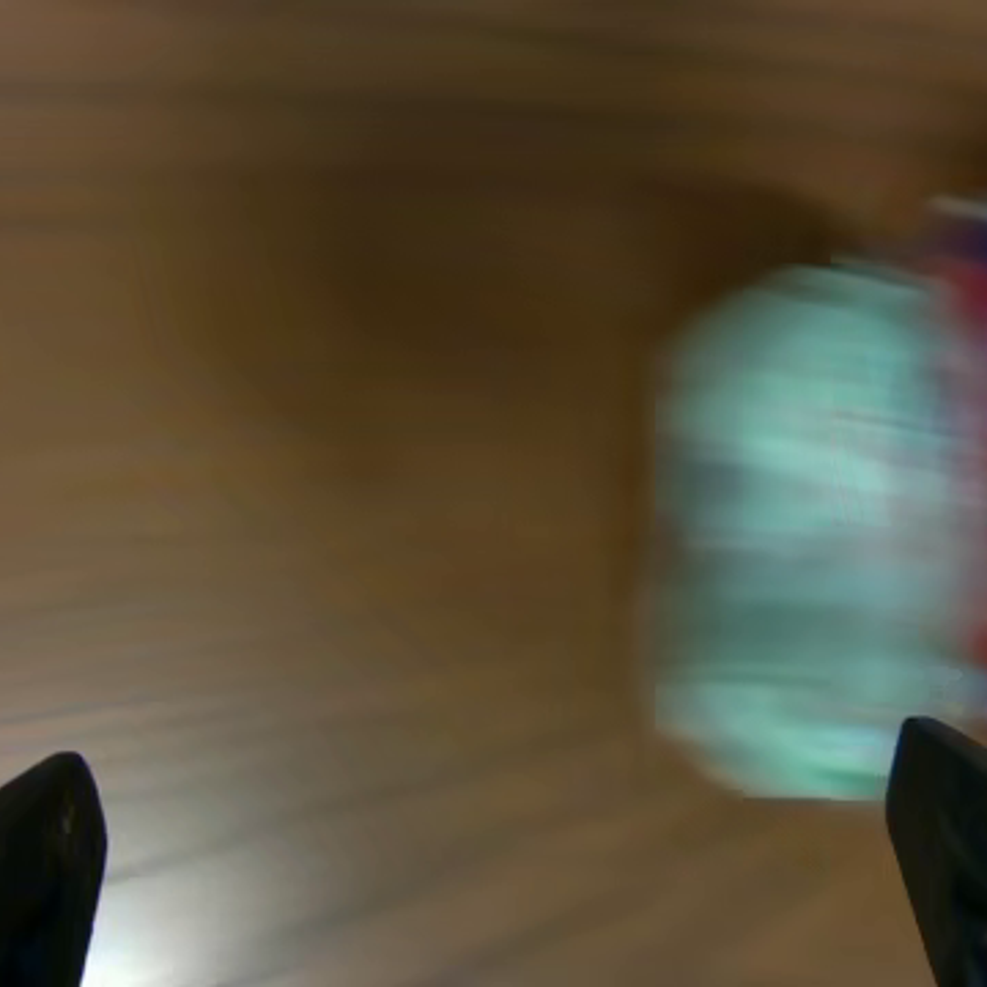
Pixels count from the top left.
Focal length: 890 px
<question>What distance is the pale green packet from the camera at?</question>
<answer>6.8 inches</answer>
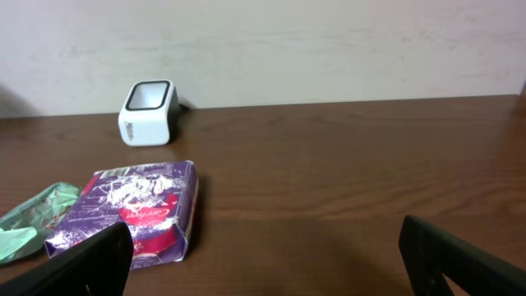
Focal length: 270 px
<question>What distance is the pale green packet from the camera at?</question>
<answer>11.1 inches</answer>
